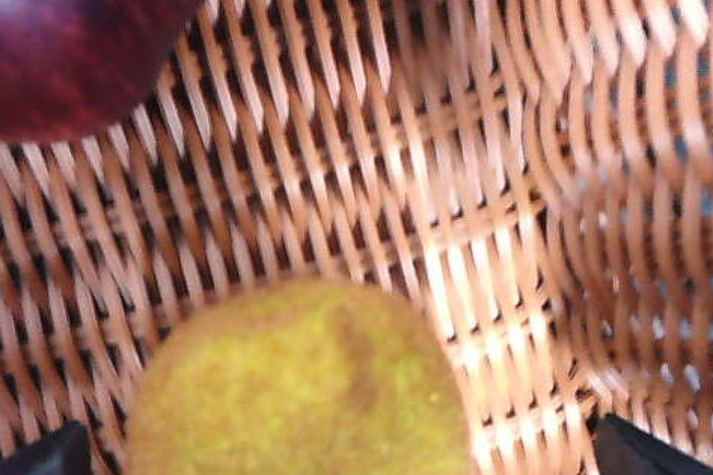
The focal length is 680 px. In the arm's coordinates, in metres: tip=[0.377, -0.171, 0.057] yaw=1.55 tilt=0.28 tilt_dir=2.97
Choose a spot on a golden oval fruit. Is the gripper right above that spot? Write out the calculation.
Golden oval fruit: pixel (302, 465)
Where the gripper would land: (351, 436)
Offset right in the image ≈ -0.008 m
Offset up in the image ≈ 0.005 m (measured parallel to the ground, though from here the point appears below the landing spot)
Image right, in the arm's axes = (cos(yaw), sin(yaw)) = (cos(1.55), sin(1.55)) = (0.021, 1.000)
Image up, in the arm's axes = (-sin(yaw), cos(yaw)) = (-1.000, 0.021)
Move = offset right * image right + offset up * image up = -0.008 * (0.021, 1.000) + 0.005 * (-1.000, 0.021) = (-0.005, -0.008) m
Target = tip + move = (0.377, -0.171) + (-0.005, -0.008) = (0.372, -0.179) m
Length of the move = sqrt((-0.005)^2 + (-0.008)^2) = 0.009 m
Lined up (within 0.02 m)? 0.009 < 0.02, so yes
